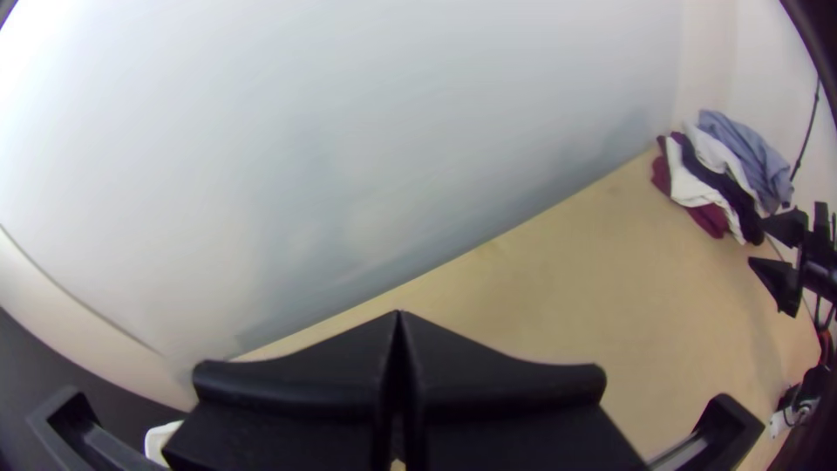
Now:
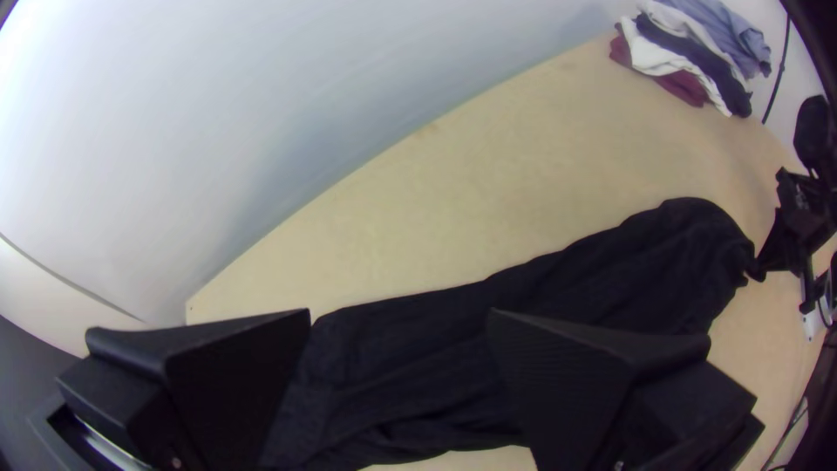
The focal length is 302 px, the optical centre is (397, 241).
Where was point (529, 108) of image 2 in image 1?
[579, 238]
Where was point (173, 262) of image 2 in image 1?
[210, 318]
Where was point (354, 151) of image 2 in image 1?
[408, 245]
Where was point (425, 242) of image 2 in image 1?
hidden
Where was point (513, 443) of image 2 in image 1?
out of view
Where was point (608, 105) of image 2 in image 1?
[644, 240]
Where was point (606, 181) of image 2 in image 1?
[632, 320]
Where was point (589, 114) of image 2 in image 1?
[628, 250]
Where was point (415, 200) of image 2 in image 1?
[475, 322]
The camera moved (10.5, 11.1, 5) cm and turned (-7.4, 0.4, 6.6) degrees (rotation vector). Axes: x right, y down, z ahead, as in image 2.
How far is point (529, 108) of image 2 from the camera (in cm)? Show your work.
Same point in image 1: (579, 238)
Lens distortion: too large to triangulate
Depth ≈ 41.6 cm
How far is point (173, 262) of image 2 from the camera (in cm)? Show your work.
Same point in image 1: (210, 318)
Lens distortion: too large to triangulate
Depth ≈ 59.1 cm
